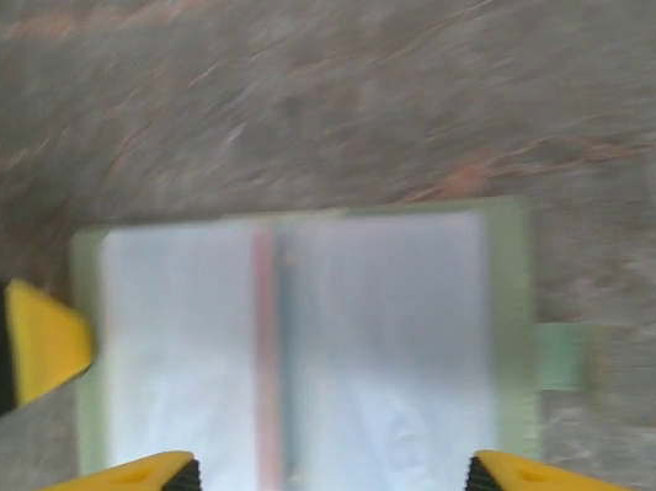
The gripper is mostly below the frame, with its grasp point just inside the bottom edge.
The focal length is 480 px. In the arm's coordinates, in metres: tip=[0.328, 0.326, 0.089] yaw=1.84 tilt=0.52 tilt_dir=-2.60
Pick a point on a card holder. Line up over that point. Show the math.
Card holder: at (302, 357)
Spot straight below the gripper: (362, 409)
Gap right in the picture ≈ -0.019 m
Gap up in the picture ≈ 0.017 m
Picture right, in the arm's axes = (cos(yaw), sin(yaw)) = (cos(1.84), sin(1.84)) = (-0.266, 0.964)
Picture up, in the arm's axes = (-sin(yaw), cos(yaw)) = (-0.964, -0.266)
Move = gap right × picture right + gap up × picture up = -0.019 × (-0.266, 0.964) + 0.017 × (-0.964, -0.266) = (-0.011, -0.023) m
Target = tip + move = (0.328, 0.326) + (-0.011, -0.023) = (0.317, 0.303) m
Distance to move = √((-0.011)² + (-0.023)²) = 0.025 m
Lined up before the move (within 0.02 m)? 0.025 ≥ 0.02, so no
